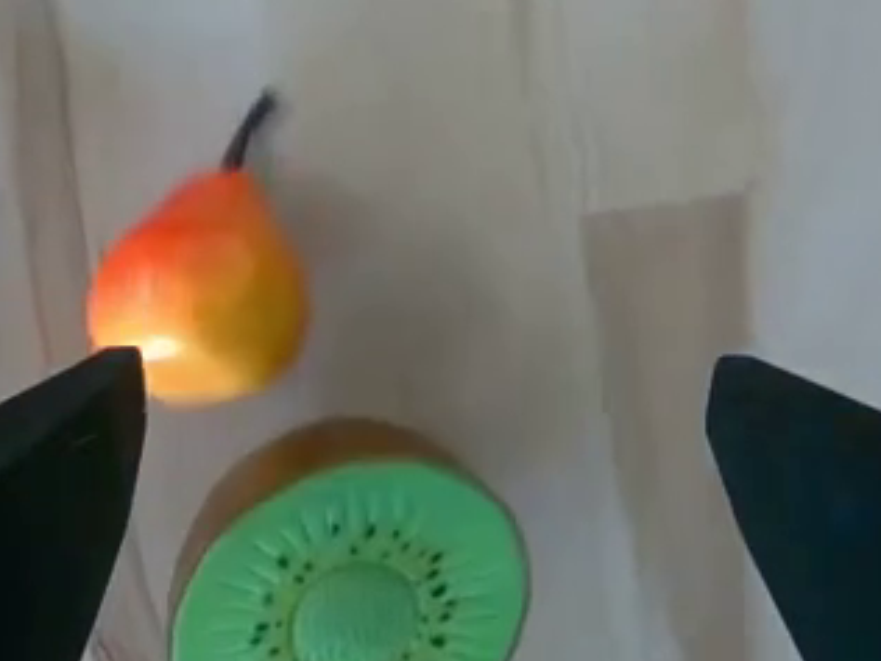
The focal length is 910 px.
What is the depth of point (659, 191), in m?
0.160
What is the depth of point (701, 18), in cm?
16.2
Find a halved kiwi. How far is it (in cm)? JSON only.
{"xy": [352, 570], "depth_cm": 11.8}
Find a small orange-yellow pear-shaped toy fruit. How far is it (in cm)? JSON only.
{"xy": [196, 291], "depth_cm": 12.5}
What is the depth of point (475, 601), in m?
0.123
